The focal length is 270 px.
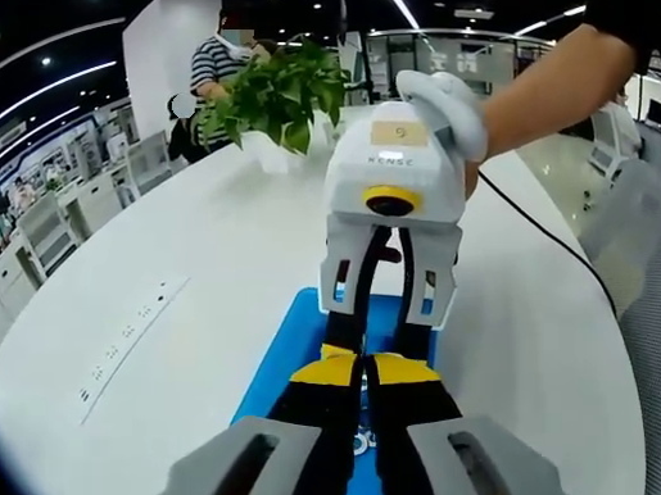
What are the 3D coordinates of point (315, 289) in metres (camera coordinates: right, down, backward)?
(-0.014, 0.037, -0.242)

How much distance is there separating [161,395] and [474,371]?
0.309m

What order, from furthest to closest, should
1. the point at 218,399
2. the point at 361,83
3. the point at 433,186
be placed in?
the point at 361,83 → the point at 218,399 → the point at 433,186

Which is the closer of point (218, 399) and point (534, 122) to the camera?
point (534, 122)

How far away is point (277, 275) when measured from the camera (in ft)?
1.150

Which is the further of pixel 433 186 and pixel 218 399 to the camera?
pixel 218 399

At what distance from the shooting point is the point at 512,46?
12.013 ft

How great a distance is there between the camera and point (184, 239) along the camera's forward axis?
1.569ft

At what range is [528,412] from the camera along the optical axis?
0.146m

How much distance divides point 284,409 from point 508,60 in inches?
269.46

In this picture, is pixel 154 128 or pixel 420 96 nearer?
pixel 420 96

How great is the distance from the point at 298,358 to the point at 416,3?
5.895 meters

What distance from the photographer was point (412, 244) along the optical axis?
0.522 ft

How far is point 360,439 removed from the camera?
0.549 feet

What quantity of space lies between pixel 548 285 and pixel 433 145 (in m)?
0.270

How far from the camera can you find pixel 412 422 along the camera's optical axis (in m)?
0.059

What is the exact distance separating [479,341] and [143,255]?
57.5 centimetres

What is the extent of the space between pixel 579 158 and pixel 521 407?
4.407 metres

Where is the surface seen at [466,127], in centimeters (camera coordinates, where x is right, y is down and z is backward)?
(6.1, -5.4, -10.3)

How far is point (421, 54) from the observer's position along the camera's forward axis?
184.38 inches

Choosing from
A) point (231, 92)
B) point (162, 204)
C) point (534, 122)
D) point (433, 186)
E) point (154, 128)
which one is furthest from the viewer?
point (154, 128)

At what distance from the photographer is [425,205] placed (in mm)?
119

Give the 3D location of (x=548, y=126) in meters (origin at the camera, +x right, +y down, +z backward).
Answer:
(0.182, -0.102, -0.157)
